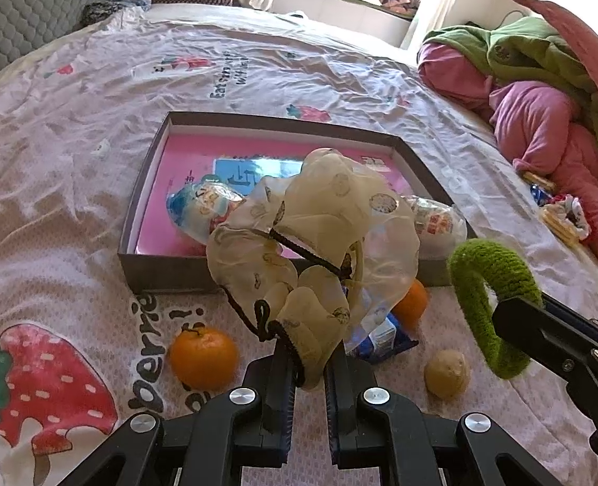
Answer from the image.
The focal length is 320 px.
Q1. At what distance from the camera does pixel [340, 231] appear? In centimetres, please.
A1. That's 10.6 centimetres.

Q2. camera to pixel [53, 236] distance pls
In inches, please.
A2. It's roughly 8.3 inches from the lens.

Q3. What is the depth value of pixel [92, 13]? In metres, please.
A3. Around 0.799 metres.

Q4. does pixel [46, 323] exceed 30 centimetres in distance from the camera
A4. No

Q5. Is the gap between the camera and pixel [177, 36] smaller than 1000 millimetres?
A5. Yes

